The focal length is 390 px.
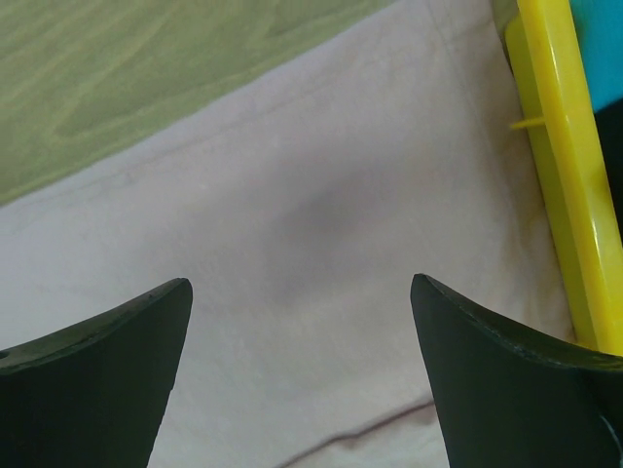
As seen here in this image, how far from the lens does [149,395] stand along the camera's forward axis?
111 millimetres

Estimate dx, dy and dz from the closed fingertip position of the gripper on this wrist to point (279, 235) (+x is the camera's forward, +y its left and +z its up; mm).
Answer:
(69, 14, 20)

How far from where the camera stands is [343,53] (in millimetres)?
197

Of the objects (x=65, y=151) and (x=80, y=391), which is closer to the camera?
(x=80, y=391)

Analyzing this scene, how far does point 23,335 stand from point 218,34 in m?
0.22

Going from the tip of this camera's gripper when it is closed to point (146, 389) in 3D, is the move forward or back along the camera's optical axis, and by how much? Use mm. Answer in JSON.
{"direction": "back", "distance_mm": 40}

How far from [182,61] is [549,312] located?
24.4 cm

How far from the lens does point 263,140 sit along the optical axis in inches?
8.23

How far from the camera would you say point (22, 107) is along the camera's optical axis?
0.709 feet

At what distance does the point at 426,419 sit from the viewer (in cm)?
23.4

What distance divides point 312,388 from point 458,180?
0.15 meters

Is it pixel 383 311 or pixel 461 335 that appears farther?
pixel 383 311

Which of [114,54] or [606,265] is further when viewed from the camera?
[114,54]

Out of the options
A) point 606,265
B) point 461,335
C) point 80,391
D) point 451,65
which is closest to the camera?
point 80,391

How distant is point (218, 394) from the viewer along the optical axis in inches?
9.52

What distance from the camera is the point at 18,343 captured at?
0.809ft

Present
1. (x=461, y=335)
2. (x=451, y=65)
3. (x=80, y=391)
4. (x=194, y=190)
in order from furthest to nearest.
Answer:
1. (x=194, y=190)
2. (x=451, y=65)
3. (x=461, y=335)
4. (x=80, y=391)

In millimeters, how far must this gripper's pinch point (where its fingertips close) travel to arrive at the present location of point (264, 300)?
83

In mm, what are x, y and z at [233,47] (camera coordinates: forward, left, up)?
(201, 42, 99)

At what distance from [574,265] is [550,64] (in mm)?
99

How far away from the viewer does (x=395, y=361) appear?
228 mm

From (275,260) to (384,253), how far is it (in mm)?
61

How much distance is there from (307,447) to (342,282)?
0.11 m

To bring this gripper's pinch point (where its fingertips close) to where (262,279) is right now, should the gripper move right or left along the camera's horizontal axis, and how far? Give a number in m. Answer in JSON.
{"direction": "left", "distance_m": 0.025}

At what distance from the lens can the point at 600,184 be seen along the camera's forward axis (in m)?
0.14

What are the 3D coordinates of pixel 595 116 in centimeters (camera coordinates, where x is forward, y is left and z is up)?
(15.5, -11.5, 4.9)

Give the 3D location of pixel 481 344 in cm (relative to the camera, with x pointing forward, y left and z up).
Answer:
(8.8, -3.9, -2.5)
